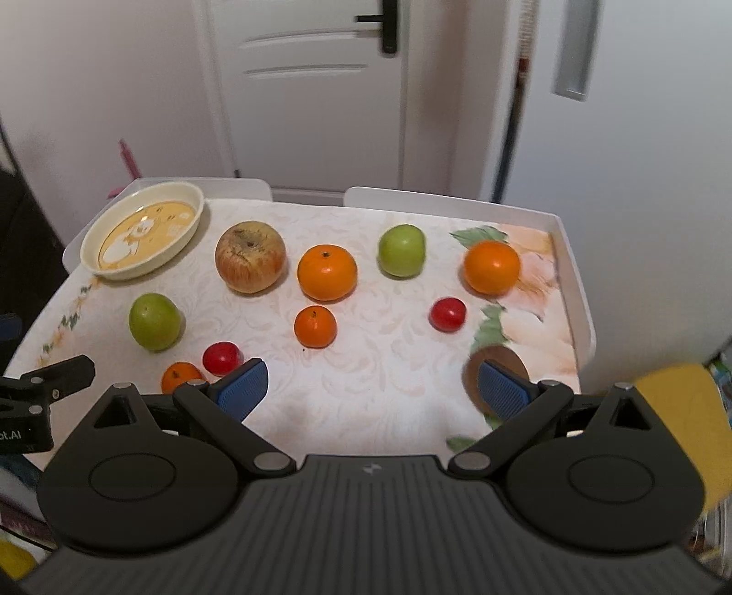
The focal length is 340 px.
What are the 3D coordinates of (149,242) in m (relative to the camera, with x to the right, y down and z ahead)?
(-0.307, -0.054, 0.402)

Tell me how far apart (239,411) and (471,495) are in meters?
0.086

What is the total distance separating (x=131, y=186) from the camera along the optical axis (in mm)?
463

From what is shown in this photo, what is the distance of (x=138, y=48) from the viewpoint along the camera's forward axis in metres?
0.734

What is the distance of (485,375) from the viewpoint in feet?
0.415

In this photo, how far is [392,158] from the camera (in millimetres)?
1311

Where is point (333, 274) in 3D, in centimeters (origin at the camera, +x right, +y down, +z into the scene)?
(-3.4, -0.6, 31.7)

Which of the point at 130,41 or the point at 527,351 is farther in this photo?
the point at 130,41

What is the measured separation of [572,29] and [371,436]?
1.600ft

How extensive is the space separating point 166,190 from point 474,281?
47.0cm

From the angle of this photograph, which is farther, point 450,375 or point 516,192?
point 516,192

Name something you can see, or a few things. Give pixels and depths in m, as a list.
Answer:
- flowery tablecloth [389, 366]: 0.289 m

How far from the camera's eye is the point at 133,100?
81.2 centimetres

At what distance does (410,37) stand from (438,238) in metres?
0.947

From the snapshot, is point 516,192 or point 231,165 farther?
point 231,165

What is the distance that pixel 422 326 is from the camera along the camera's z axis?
0.319 metres

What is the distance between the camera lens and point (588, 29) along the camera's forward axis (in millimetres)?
261

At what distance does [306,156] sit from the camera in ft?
4.499
